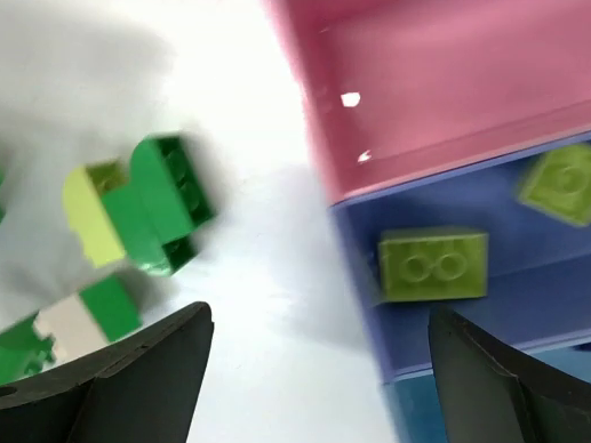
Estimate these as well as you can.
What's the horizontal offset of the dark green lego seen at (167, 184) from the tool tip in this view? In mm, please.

Just about 72 millimeters left.

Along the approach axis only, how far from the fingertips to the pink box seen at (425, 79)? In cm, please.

11.8 centimeters or so.

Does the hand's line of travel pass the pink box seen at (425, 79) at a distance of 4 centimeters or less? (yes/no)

no

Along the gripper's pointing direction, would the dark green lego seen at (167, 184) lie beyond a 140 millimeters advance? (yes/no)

no

